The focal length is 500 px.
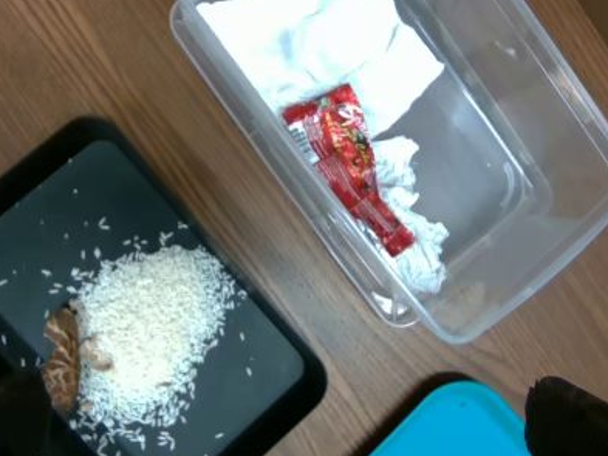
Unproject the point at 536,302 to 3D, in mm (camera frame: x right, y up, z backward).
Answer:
(206, -66, -452)

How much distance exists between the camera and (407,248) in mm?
381

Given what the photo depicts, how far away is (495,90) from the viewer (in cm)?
41.9

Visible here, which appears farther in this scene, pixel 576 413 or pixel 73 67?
pixel 73 67

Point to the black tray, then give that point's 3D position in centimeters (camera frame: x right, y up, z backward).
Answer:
(276, 390), at (-2.3, -13.1, -40.6)

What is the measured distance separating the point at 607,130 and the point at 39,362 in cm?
43.9

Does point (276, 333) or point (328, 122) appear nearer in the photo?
point (328, 122)

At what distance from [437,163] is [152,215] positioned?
240 mm

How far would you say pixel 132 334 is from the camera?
38.4 centimetres

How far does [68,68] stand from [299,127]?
0.602ft

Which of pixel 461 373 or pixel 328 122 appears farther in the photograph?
pixel 461 373

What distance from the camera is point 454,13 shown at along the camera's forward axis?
1.318ft

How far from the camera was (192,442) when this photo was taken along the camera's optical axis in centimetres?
39.3

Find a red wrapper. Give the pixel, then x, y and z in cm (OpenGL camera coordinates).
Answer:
[351,164], at (3.5, 4.7, -37.5)

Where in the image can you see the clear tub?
(568, 142)

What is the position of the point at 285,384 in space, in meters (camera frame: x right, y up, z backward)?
(-0.015, -0.126, -0.408)

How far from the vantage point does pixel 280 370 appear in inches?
16.02

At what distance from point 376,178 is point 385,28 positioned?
126mm

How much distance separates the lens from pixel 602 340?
464 mm

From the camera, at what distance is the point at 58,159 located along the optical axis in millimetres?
375
